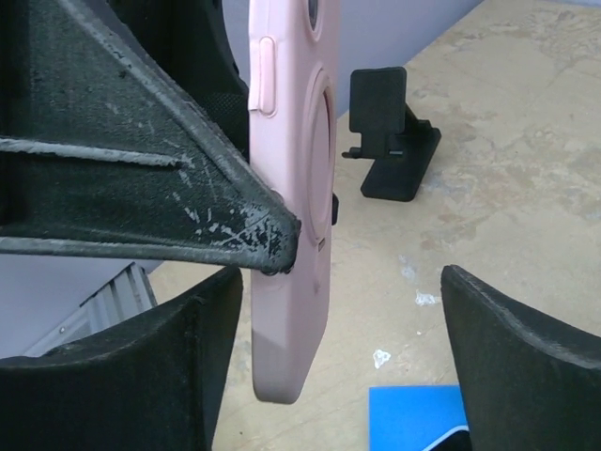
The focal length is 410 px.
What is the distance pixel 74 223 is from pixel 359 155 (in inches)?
15.11

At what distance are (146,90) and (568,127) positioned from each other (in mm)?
466

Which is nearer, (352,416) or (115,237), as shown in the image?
(115,237)

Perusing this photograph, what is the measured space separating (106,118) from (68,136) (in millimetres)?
10

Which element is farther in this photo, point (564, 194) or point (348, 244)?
point (348, 244)

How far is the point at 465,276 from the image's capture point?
0.401 feet

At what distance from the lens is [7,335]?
597 mm

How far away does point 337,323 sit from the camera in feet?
1.35

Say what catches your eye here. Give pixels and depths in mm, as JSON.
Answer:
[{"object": "black angled phone stand", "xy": [395, 132], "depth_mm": 423}]

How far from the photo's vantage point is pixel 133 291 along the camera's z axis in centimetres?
59.3

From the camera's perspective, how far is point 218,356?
0.12 meters

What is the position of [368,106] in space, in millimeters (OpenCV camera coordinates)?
(74, -128, 437)

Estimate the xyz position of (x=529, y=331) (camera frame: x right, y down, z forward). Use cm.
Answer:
(4.9, 2.3, 8.2)

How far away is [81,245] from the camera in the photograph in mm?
99

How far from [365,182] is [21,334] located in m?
0.52

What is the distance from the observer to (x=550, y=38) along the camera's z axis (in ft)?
1.68

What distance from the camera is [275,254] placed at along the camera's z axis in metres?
0.10

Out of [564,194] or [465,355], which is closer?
[465,355]
